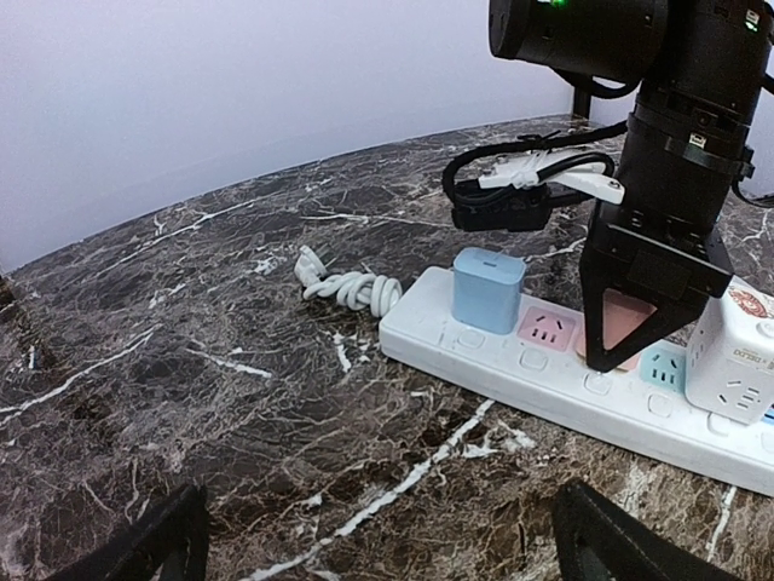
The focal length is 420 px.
To pick up the pale blue plug, how wide is it across?
A: 41 mm B: 73 mm C: 131 mm D: 235 mm
A
The white power strip — depth?
A: 220 mm B: 472 mm
A
